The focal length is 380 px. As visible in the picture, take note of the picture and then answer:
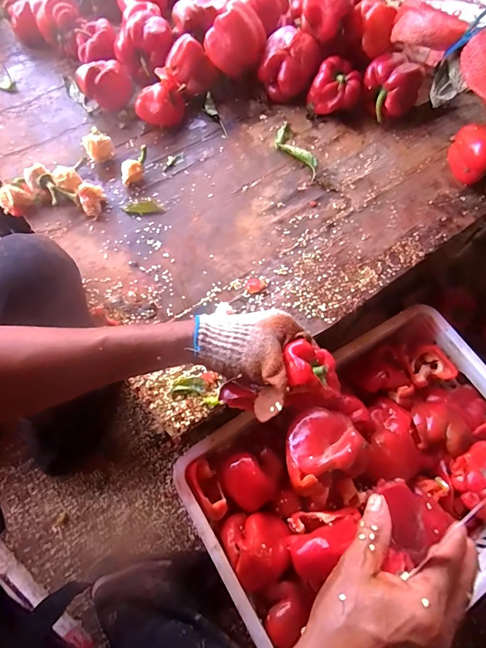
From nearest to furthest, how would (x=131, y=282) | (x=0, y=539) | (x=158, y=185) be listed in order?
1. (x=131, y=282)
2. (x=158, y=185)
3. (x=0, y=539)

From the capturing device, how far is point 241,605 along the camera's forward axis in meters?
0.466

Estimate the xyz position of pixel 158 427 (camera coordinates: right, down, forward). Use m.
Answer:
(-0.186, 0.227, 0.832)

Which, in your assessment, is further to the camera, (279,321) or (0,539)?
(0,539)

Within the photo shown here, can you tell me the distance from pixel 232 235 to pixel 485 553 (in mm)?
595

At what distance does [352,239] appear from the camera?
2.038 ft

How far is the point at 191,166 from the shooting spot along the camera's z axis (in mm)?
671

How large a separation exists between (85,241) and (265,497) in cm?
47.3

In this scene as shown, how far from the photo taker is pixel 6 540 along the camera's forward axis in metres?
0.744

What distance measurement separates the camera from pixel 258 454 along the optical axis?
0.567 meters

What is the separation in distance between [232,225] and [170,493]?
55.6 cm

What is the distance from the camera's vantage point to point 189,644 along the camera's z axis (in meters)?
0.422

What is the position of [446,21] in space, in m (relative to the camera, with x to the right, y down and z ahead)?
(0.287, -0.425, 0.535)

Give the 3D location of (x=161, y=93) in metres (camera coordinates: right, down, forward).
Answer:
(-0.139, -0.394, 0.648)

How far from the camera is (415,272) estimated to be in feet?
3.249

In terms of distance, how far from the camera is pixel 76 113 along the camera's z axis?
0.719 meters

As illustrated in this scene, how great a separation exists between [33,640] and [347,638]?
0.313m

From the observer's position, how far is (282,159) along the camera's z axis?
0.686 meters

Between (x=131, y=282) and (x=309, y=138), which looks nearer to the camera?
(x=131, y=282)

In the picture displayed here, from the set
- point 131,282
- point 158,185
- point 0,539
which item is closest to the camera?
point 131,282

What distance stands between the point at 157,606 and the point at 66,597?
6.48 inches

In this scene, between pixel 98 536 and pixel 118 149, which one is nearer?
pixel 118 149

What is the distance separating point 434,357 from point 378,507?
417mm
